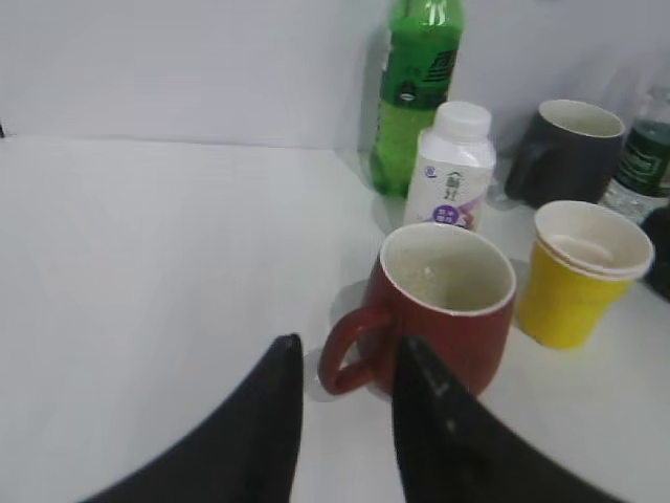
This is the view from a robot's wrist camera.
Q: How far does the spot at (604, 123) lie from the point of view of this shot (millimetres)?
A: 483
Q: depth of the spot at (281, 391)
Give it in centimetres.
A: 9.0
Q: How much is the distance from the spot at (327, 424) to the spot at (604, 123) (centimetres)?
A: 38.2
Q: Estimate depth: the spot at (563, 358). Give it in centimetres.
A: 35.0
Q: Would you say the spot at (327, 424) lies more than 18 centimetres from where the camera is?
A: yes
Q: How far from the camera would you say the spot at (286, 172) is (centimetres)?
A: 52.7
